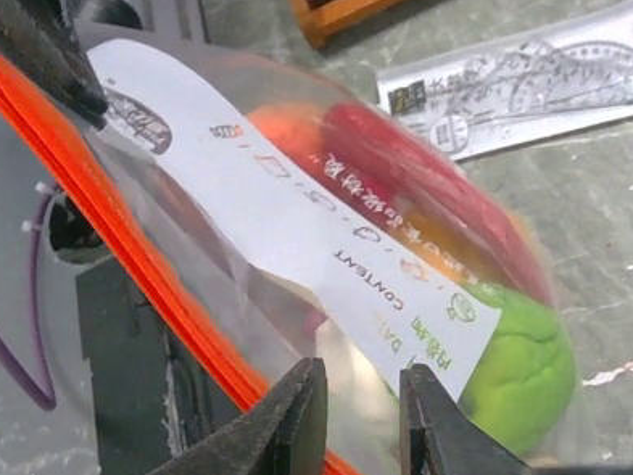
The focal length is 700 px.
Comparing the spot at <121, 124> and the spot at <148, 440>, the more distant object is the spot at <148, 440>.
Comparing the spot at <285, 140> and the spot at <155, 366>, the more distant object is the spot at <155, 366>.
Comparing the spot at <195, 33> and the spot at <393, 4>, the more distant object is the spot at <195, 33>.
The spot at <393, 4> and the spot at <116, 440> sit about 33.2 centimeters from each other.
The distance from the camera to the spot at <116, 440> is 42.4 centimeters.
Going straight from the spot at <148, 440> to the spot at <121, 124> covers 29.2 centimeters.
